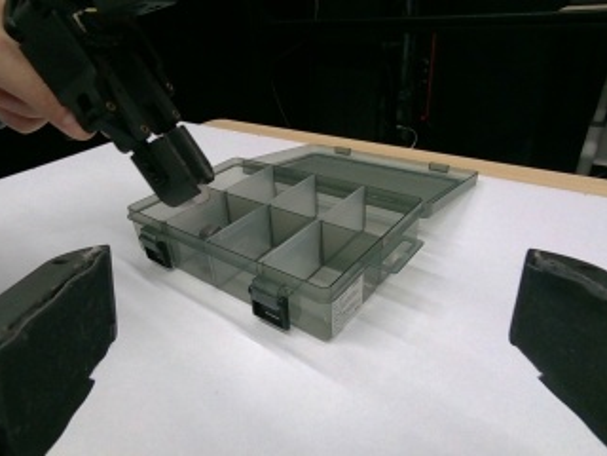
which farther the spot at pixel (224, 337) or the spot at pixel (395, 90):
spot at pixel (395, 90)
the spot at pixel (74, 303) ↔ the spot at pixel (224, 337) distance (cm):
18.9
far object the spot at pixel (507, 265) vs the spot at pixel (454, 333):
spot at pixel (507, 265)
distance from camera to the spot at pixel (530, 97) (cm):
150.0
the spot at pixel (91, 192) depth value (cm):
46.1
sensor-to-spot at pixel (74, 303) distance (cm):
7.2
